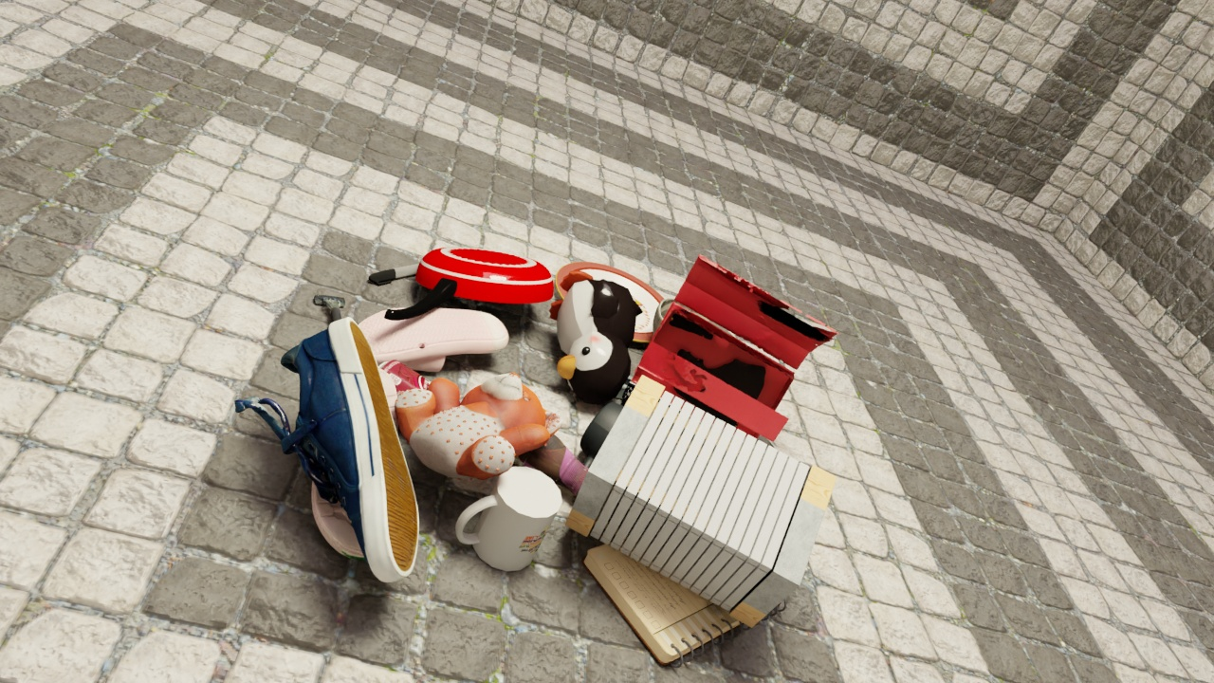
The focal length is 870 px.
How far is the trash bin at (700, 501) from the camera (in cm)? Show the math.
Edges: (598, 449), (807, 564)
Real size ~ 27.3 cm
Size in the image = sqrt((807 - 598)**2 + (564 - 449)**2) = 239 px
Distance = focal length * real size / size in the image = 870 * 27.3 / 239 = 99.4 cm
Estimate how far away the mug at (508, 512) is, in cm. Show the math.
Edges: (548, 476), (479, 558)
Real size ~ 11.8 cm
Size in the image = sqrt((548 - 479)**2 + (558 - 476)**2) = 107 px
Distance = focal length * real size / size in the image = 870 * 11.8 / 107 = 95.9 cm
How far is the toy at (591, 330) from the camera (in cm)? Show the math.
Edges: (597, 279), (598, 405)
Real size ~ 18.6 cm
Size in the image = sqrt((598 - 597)**2 + (405 - 279)**2) = 126 px
Distance = focal length * real size / size in the image = 870 * 18.6 / 126 = 128.4 cm
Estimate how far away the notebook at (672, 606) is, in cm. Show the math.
Edges: (589, 550), (731, 630)
Real size ~ 19.7 cm
Size in the image = sqrt((731 - 589)**2 + (630 - 550)**2) = 163 px
Distance = focal length * real size / size in the image = 870 * 19.7 / 163 = 105.1 cm
